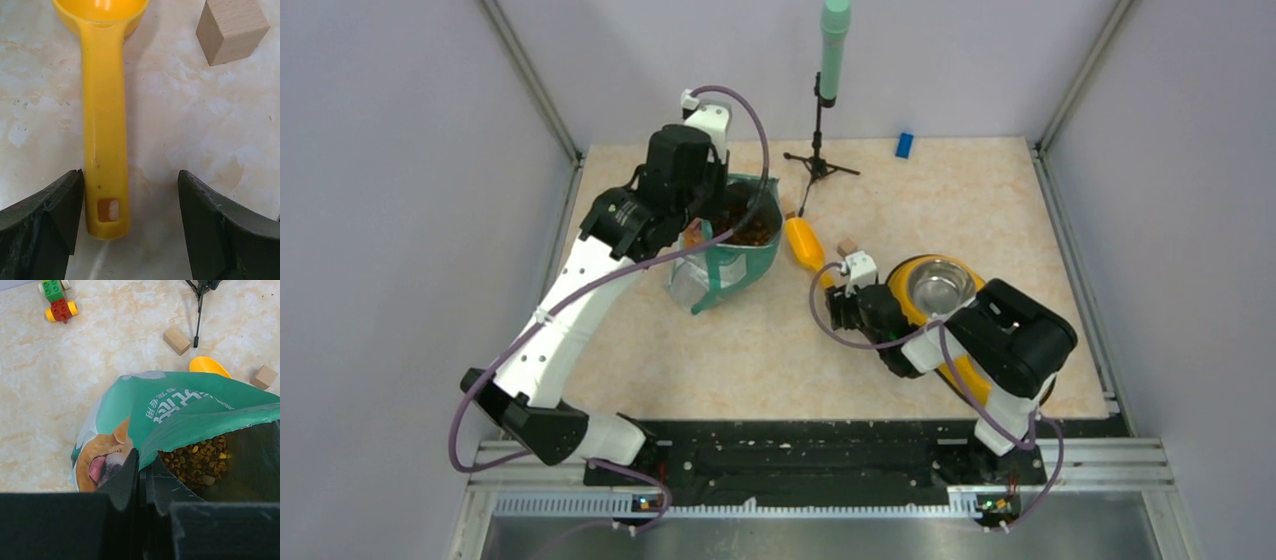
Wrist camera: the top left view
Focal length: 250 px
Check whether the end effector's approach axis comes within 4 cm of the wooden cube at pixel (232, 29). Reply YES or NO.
NO
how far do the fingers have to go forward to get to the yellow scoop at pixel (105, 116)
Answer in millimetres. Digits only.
16
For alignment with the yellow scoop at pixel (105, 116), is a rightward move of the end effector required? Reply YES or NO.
NO
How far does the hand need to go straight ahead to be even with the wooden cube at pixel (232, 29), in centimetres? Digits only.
6.4
